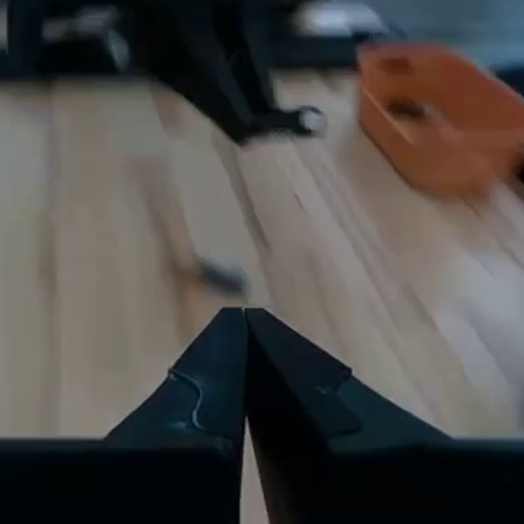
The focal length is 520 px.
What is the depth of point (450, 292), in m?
0.337
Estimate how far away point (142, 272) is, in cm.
34.0
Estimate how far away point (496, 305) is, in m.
0.331
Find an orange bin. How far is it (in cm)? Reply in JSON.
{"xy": [467, 137], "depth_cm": 37.5}
